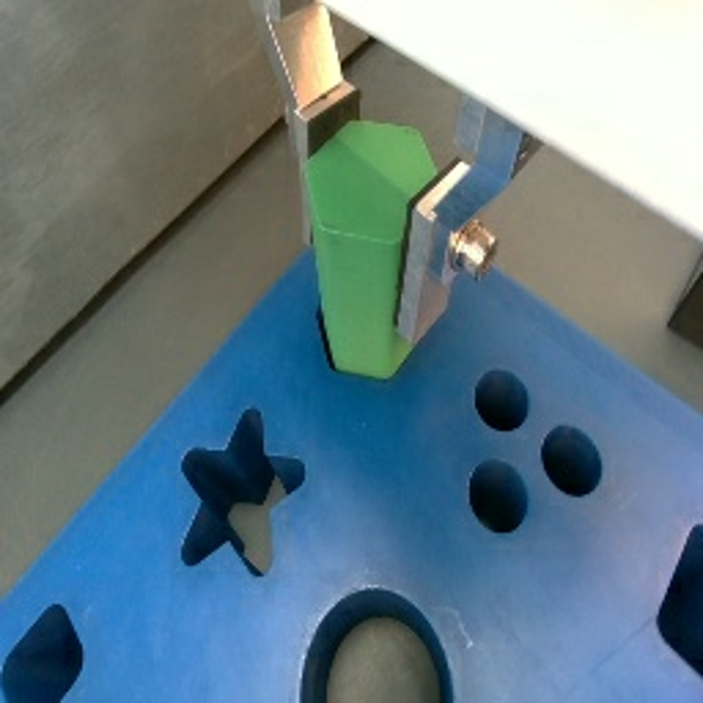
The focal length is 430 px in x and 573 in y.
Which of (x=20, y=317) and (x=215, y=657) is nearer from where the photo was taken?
(x=215, y=657)

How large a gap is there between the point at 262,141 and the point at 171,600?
23.7 cm

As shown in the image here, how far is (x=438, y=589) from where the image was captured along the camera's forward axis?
13.1cm

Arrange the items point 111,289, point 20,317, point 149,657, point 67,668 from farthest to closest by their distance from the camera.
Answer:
1. point 111,289
2. point 20,317
3. point 67,668
4. point 149,657

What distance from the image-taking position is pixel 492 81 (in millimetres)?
73

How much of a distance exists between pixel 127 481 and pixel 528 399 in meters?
0.147

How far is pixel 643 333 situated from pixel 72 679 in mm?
275

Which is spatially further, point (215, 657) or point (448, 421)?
point (448, 421)

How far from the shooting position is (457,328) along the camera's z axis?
16.7 cm

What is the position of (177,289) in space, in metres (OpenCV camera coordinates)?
(-0.100, -0.029, 0.258)

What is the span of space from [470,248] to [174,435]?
11.9 cm

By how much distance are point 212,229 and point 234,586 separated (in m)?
0.185

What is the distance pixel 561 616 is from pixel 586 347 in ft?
0.238

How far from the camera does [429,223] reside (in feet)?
0.364

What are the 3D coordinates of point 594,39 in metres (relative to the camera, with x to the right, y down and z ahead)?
(0.036, -0.033, 0.060)

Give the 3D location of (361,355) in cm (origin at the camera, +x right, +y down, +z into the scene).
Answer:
(0.6, 0.0, 15.4)

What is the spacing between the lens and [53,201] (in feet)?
0.787

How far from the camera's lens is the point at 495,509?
0.165 m

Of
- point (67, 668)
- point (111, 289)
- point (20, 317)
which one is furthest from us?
point (111, 289)

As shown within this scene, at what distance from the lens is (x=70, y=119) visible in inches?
9.49

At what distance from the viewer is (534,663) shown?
120mm

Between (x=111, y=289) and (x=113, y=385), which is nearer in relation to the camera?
(x=113, y=385)

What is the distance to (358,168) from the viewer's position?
13.5 centimetres
